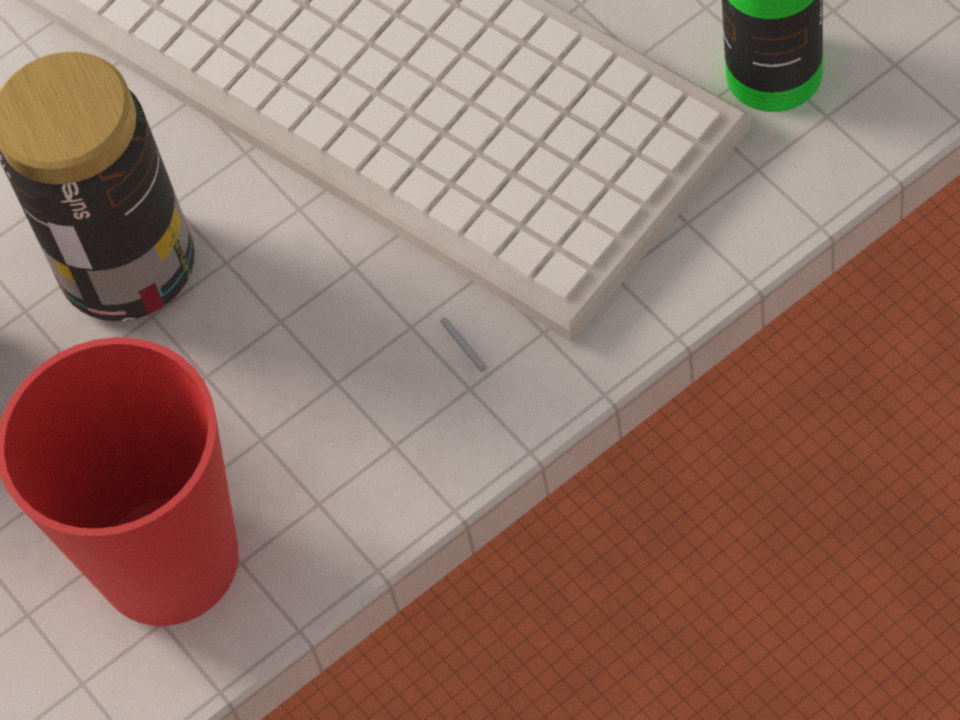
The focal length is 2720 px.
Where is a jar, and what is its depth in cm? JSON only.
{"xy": [94, 186], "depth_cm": 108.0}
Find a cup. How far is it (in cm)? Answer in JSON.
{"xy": [120, 467], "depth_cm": 110.0}
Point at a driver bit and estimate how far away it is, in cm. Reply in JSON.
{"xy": [463, 344], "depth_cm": 114.6}
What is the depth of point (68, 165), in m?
1.066
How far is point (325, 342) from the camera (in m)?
1.157
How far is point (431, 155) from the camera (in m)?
1.177
